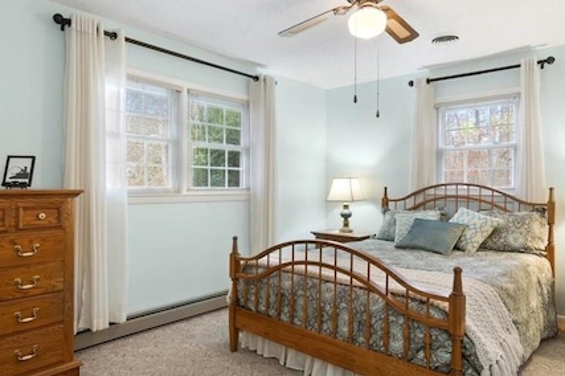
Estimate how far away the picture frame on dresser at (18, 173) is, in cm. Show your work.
Edges: (4, 171), (34, 171)
Physical size: about 20.6 cm
Apparent size = 34 - 4 = 30 px
Focal length: about 410 px
Distance = focal length * physical size / apparent size = 410 * 20.6 / 30 = 281.5 cm
